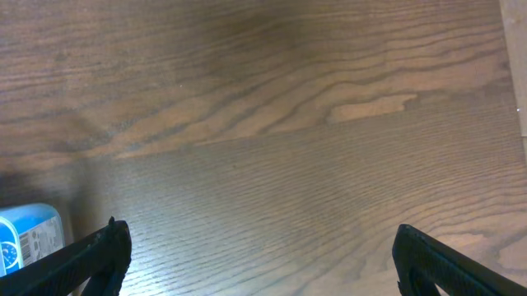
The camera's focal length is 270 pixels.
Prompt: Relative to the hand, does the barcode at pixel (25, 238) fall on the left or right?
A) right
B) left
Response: B

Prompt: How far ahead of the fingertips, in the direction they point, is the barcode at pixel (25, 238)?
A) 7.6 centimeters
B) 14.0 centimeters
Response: A

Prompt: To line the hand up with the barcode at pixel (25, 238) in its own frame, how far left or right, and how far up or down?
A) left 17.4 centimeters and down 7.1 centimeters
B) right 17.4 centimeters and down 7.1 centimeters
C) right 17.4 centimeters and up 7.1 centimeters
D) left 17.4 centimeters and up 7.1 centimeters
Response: A

